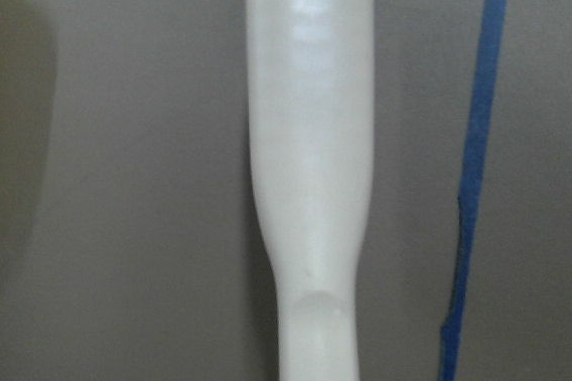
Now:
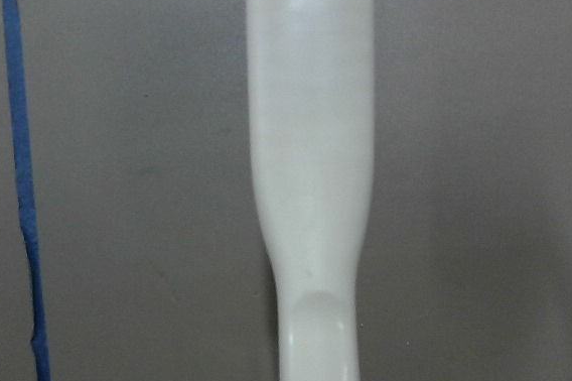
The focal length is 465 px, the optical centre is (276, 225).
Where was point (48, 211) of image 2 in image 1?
[497, 188]
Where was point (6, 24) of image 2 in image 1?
out of view
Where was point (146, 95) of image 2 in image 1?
out of view
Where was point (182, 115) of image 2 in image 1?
out of view
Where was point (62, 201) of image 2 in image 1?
[518, 180]
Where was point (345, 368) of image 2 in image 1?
moved
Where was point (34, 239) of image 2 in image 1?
[471, 216]
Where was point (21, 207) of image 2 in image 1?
[464, 176]
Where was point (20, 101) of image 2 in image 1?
[492, 53]
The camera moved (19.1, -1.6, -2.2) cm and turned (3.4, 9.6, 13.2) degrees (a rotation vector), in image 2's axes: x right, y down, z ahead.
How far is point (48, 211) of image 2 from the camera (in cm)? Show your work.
Same point in image 1: (497, 188)
Lens distortion: small
With the camera's turn undone = (497, 188) rotated by (-3.4, -9.6, -13.2) degrees = (397, 179)
Parallax in x = 397 - 48 = 349 px
Pixels from centre = 397 - 276 = 121 px
Depth = (focal length · move right - pixels from centre · move ahead) / parallax = (465 · 19.1 - 121 · (-2.2)) / 349 = (8881.5 - (-266.2)) / 349 = 9147.7 / 349 = 26.2 cm
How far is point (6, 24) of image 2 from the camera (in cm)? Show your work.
Same point in image 1: out of view, so can't triangulate
Depth ≈ 26.6 cm
